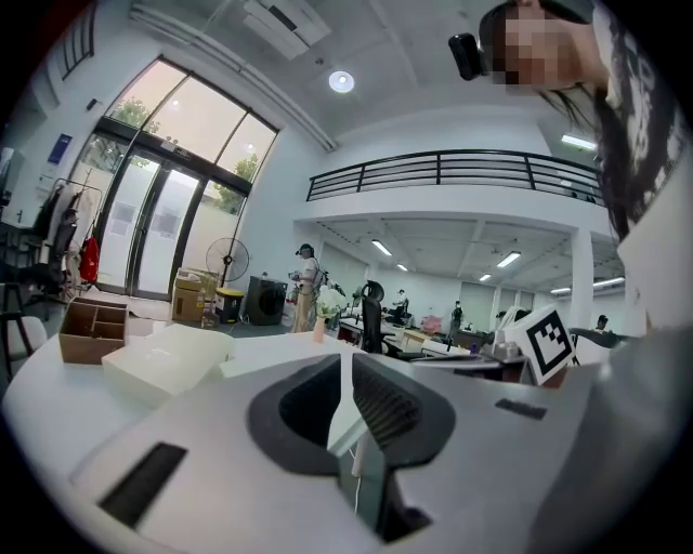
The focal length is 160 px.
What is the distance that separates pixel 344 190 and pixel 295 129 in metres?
2.278

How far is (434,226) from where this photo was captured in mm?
2953

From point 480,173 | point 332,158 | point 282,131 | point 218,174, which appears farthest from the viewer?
point 332,158

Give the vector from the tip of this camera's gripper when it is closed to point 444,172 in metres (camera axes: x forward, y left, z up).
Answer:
(2.064, -1.582, 1.717)

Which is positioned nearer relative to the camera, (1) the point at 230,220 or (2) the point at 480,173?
(2) the point at 480,173

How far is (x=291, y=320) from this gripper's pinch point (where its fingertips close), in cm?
331.6

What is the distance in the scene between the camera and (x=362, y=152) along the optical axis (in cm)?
329.2

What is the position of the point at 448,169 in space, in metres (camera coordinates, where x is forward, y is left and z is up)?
(2.111, -1.643, 1.699)

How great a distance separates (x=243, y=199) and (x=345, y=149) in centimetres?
281.0

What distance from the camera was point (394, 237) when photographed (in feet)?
13.121

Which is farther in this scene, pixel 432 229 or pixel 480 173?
pixel 432 229

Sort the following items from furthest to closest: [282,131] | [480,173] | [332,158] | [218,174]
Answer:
[332,158], [282,131], [218,174], [480,173]

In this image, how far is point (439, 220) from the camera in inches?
105.06

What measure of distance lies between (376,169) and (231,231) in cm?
318.4

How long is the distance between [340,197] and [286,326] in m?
2.786

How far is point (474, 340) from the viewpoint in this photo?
3.669m

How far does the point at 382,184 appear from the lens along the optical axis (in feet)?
9.179

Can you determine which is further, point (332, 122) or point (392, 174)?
point (332, 122)

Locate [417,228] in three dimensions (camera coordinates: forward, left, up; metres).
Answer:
(3.260, -1.503, 0.972)

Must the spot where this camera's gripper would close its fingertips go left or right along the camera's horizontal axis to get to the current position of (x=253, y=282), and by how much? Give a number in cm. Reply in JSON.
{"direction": "left", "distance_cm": 170.3}

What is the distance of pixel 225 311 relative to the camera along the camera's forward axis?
7.212 ft

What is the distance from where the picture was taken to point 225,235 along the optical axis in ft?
9.157

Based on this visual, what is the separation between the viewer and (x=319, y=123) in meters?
3.314

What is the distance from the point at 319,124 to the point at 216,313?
4940 mm

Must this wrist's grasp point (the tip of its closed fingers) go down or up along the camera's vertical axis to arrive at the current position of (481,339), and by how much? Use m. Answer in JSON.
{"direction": "down", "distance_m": 1.743}

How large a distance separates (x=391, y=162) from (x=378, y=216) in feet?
3.950

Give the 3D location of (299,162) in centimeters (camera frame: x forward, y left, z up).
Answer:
(356.2, 120.2, 282.0)
